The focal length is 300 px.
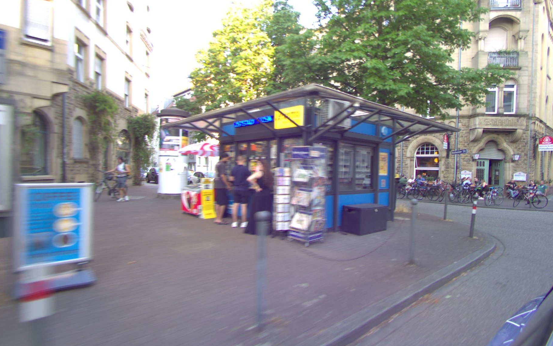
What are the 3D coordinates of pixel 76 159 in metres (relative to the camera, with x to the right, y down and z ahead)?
(-9.64, -0.60, 14.42)

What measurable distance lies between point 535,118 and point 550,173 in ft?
23.1

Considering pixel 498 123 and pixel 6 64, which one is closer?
pixel 6 64

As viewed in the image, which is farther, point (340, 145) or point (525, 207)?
point (525, 207)

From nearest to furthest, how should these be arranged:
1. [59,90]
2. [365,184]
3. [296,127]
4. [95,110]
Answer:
[296,127] → [365,184] → [59,90] → [95,110]

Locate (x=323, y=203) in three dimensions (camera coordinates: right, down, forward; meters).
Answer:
(0.89, 0.56, 5.69)

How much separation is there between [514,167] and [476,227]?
627 inches

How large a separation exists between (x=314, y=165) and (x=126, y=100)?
2054cm

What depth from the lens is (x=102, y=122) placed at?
649 inches

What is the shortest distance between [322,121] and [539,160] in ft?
79.2

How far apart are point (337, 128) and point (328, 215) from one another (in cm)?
188

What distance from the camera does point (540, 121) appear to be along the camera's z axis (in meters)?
20.4

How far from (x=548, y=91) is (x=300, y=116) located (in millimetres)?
25163

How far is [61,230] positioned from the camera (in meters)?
6.42

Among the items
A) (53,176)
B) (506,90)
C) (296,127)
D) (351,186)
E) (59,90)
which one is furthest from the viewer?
(506,90)

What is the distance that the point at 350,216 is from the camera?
22.4 feet

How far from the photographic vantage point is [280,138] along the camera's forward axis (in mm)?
6888

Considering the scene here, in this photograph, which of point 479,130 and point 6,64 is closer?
point 6,64

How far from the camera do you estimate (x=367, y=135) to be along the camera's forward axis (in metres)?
7.32

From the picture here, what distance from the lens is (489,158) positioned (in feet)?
67.7

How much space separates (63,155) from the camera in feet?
44.1

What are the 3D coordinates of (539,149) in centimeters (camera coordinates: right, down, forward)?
(1908, -167, 2183)

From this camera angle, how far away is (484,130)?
785 inches
